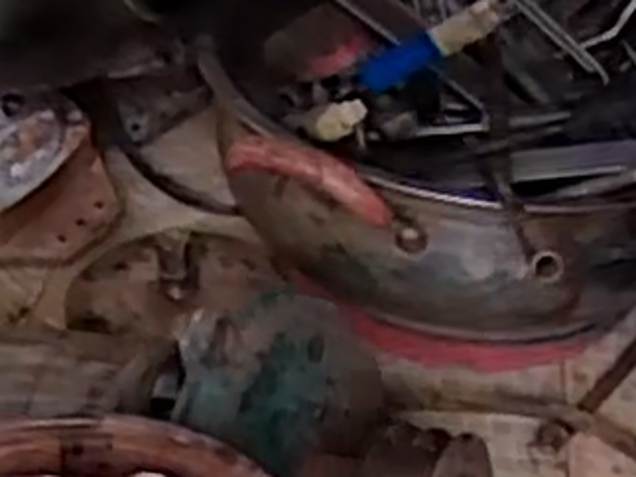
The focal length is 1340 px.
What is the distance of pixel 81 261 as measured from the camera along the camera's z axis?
0.82 m

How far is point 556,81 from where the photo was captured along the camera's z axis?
0.80m

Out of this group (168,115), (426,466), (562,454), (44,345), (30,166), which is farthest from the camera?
(168,115)

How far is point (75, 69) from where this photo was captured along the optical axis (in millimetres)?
727

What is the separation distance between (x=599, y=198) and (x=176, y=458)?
276mm

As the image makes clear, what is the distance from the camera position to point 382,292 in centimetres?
67.6

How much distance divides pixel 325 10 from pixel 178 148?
0.15 meters

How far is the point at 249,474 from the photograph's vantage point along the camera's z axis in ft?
1.36

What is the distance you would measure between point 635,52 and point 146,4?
0.32 m

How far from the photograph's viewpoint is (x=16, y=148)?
0.78 m

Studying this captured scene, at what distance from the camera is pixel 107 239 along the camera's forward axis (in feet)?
2.71

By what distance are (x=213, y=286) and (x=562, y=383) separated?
0.20m

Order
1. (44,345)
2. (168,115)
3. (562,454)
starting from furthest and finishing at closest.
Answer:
1. (168,115)
2. (562,454)
3. (44,345)

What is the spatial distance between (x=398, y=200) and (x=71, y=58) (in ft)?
0.66

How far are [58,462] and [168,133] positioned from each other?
506 mm

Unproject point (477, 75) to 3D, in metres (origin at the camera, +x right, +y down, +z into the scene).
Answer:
(0.090, -0.091, 0.751)

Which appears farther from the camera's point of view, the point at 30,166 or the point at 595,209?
the point at 30,166

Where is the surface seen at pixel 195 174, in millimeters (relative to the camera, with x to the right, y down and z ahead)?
(-81, -42, 897)

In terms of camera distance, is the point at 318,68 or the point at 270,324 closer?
the point at 270,324

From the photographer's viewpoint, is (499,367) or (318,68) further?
(318,68)

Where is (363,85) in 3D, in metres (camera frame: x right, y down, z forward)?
(0.025, -0.083, 0.727)

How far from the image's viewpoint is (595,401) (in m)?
0.73

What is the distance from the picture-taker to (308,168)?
0.60 m
